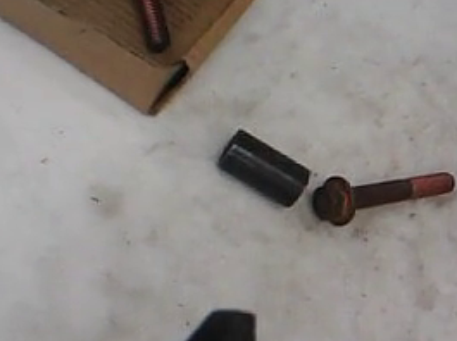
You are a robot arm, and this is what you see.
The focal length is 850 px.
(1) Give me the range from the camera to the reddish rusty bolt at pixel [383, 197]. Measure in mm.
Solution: Roughly 359 millimeters from the viewpoint.
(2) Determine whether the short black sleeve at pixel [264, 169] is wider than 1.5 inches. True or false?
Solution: false
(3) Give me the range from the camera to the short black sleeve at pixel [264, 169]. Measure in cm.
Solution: Its depth is about 33.0 centimeters.
